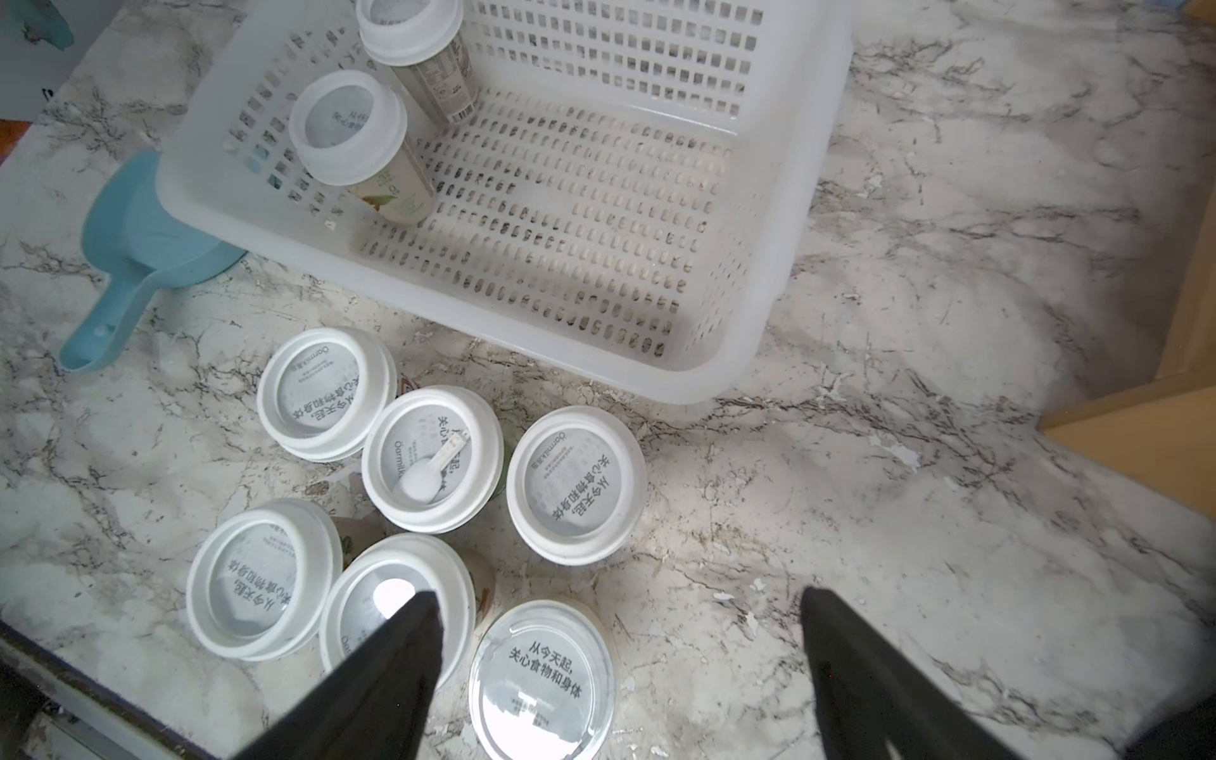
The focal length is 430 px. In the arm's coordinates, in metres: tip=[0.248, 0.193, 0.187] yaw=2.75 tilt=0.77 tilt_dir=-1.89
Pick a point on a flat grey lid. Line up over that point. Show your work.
Flat grey lid: at (539, 678)
Going straight down, the gripper lands at: (634, 556)
Offset right in the image ≈ -0.044 m
Offset up in the image ≈ -0.047 m
Image right, in the arm's axes = (cos(yaw), sin(yaw)) = (cos(2.75), sin(2.75)) = (-0.924, 0.382)
Image up, in the arm's axes = (-sin(yaw), cos(yaw)) = (-0.382, -0.924)
Move = offset right × image right + offset up × image up = -0.044 × (-0.924, 0.382) + (-0.047) × (-0.382, -0.924) = (0.059, 0.027) m
Target = tip + move = (0.248, 0.193) + (0.059, 0.027) = (0.307, 0.220) m
Distance to move = √(0.059² + 0.027²) = 0.065 m
Already lined up (within 0.02 m)? 0.065 ≥ 0.02, so no
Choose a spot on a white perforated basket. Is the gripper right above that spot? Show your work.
White perforated basket: at (697, 377)
Going straight down, the gripper lands at: (634, 556)
Offset right in the image ≈ 0.031 m
Offset up in the image ≈ 0.076 m
Image right, in the arm's axes = (cos(yaw), sin(yaw)) = (cos(2.75), sin(2.75)) = (-0.924, 0.382)
Image up, in the arm's axes = (-sin(yaw), cos(yaw)) = (-0.382, -0.924)
Move = offset right × image right + offset up × image up = 0.031 × (-0.924, 0.382) + 0.076 × (-0.382, -0.924) = (-0.058, -0.058) m
Target = tip + move = (0.248, 0.193) + (-0.058, -0.058) = (0.190, 0.135) m
Distance to move = √((-0.058)² + (-0.058)²) = 0.082 m
Lined up (within 0.02 m)? 0.082 ≥ 0.02, so no
